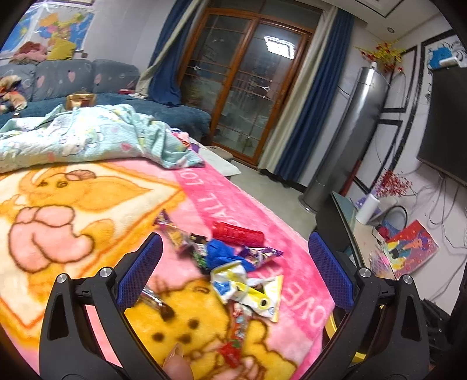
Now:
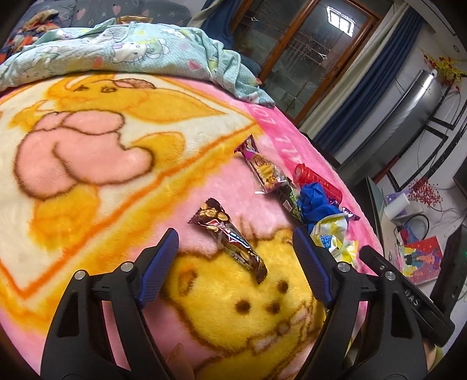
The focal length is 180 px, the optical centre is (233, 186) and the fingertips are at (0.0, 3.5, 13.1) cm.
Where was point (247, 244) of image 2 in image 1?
[155, 296]
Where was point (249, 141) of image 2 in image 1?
[161, 215]
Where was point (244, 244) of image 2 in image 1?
[153, 297]
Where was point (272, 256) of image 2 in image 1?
[182, 302]
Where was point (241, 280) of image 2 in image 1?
[156, 319]
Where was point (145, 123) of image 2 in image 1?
[88, 214]
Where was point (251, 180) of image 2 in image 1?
[167, 246]
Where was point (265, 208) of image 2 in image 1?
[178, 266]
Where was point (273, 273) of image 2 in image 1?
[183, 314]
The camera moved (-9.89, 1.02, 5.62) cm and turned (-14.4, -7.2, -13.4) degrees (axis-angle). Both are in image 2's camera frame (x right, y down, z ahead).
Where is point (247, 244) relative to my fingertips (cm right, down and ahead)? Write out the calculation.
In image 1: (155, 296)
Lens distortion: too large to triangulate
Depth ≈ 13.6 cm
Right of the camera ≈ 1.1 cm
Down from the camera ≈ 4.6 cm
Offset = (right, down, depth) - fingertips = (1.1, 4.6, 13.6) - (0.0, 3.5, 13.1) = (1.1, 1.1, 0.5) cm
Would closing now pinch that exact spot? maybe
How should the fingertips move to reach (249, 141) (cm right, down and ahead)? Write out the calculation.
In image 1: (161, 215)
Lens distortion: too large to triangulate
Depth ≈ 22.1 cm
Right of the camera = (x - centre x) * depth / focal length = (249 - 233) * 22.1 / 180 = 2.0 cm
Down from the camera = (y - centre y) * depth / focal length = (141 - 186) * 22.1 / 180 = -5.5 cm
Offset = (right, down, depth) - fingertips = (2.0, -5.5, 22.1) - (0.0, 3.5, 13.1) = (2.0, -9.0, 9.0) cm
Would closing now pinch that exact spot? no
